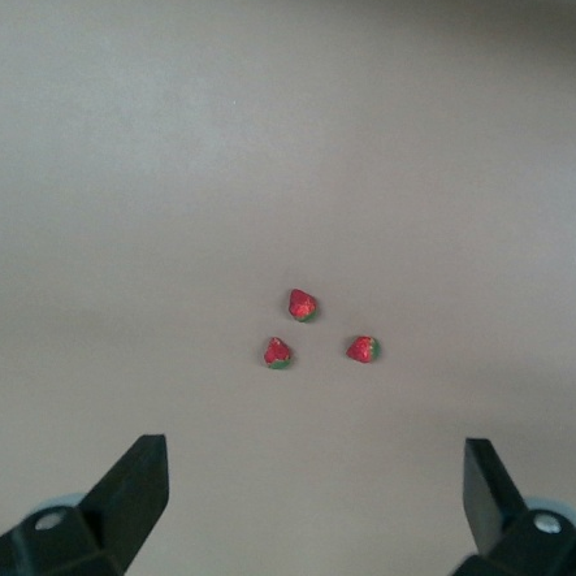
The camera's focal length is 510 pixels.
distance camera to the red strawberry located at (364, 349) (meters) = 0.606
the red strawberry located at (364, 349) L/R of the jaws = right
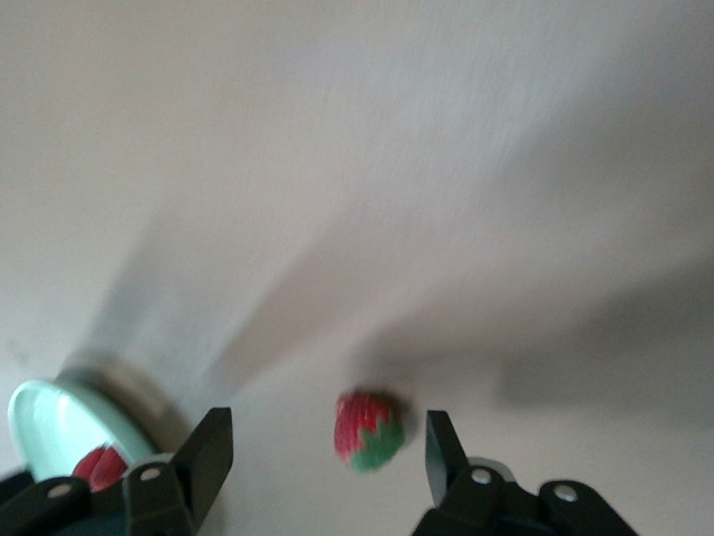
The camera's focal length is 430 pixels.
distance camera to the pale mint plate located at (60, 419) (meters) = 0.371
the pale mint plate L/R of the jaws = left
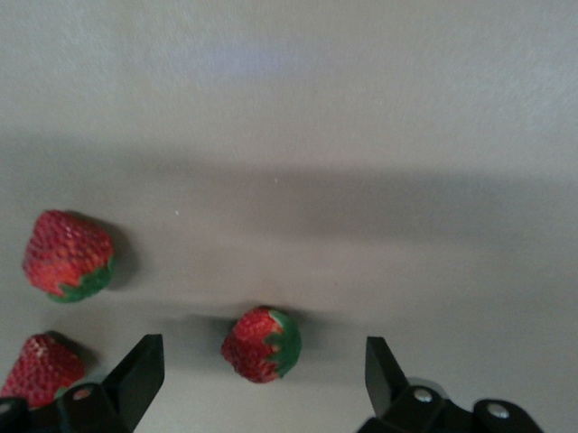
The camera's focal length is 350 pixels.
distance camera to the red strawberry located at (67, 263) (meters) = 0.135
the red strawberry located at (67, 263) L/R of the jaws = left
